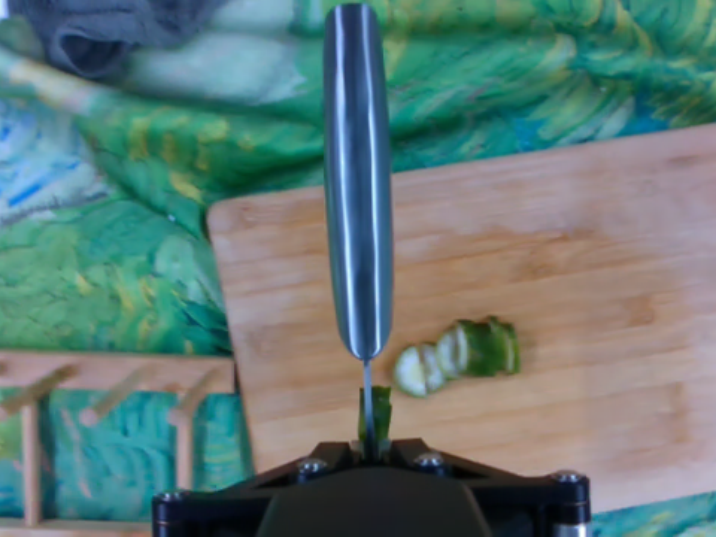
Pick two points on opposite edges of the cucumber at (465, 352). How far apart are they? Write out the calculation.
True span ≈ 7.9 cm
Opposite edges: (392, 371), (516, 339)
Span in the image = sqrt((516 - 392)^2 + (371 - 339)^2) = 128 px
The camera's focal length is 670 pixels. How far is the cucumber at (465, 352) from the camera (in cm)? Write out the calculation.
Depth = focal length * true span / span in the image = 670 * 7.9 / 128 = 41.4 cm
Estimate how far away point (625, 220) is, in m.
0.419
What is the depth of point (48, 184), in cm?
41.4
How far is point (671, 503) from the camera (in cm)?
46.2
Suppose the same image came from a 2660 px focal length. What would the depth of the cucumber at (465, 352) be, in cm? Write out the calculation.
Depth = focal length * true span / span in the image = 2660 * 7.9 / 128 = 164.2 cm
